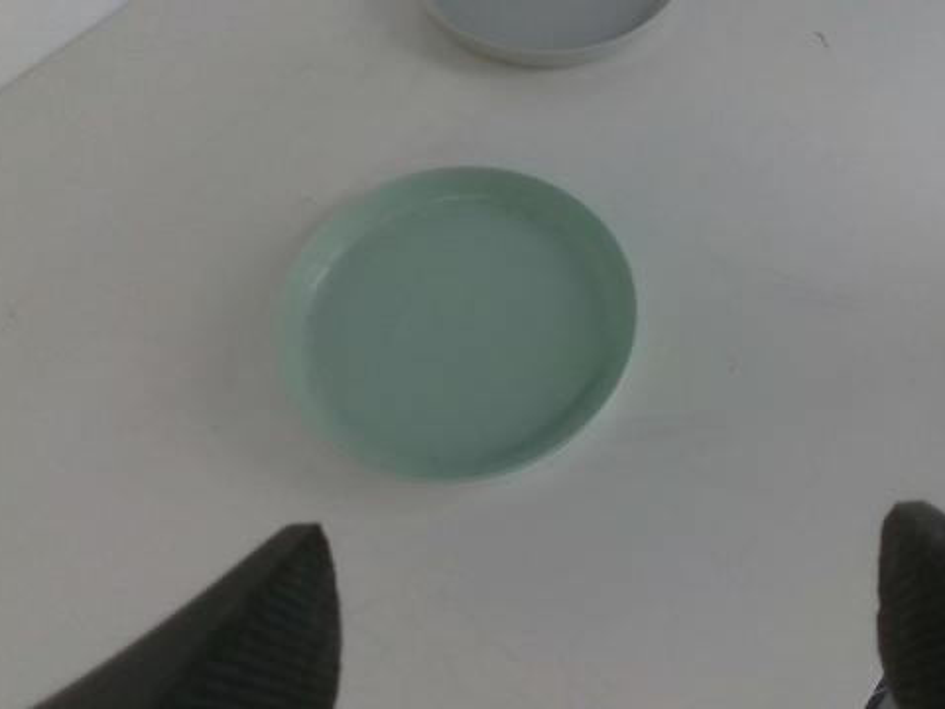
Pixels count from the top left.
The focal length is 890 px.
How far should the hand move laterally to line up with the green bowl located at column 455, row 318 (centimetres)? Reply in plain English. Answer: In the left-right direction, the green bowl is displaced from the claw by 7.5 cm to the left.
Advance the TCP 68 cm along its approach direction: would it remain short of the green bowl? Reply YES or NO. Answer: NO
